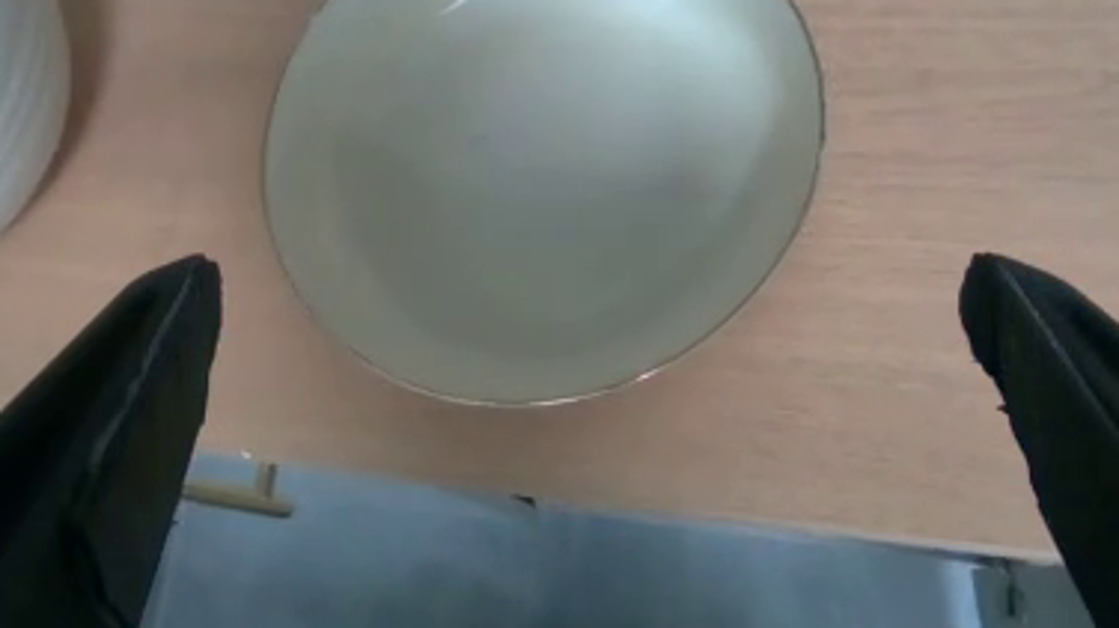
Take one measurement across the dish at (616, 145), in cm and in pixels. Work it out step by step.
Physical size ≈ 14.2 cm
Edges: (266, 145), (822, 145)
Size in pixels = 822 - 266 = 556 px
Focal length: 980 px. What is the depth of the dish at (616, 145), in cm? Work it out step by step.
Distance from the camera = focal length · physical size / size in pixels = 980 · 14.2 / 556 = 25.0 cm
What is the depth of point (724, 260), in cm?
22.3
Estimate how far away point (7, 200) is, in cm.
25.9
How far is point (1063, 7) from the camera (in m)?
0.23
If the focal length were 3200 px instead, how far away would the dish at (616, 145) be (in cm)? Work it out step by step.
Distance from the camera = focal length · physical size / size in pixels = 3200 · 14.2 / 556 = 81.7 cm
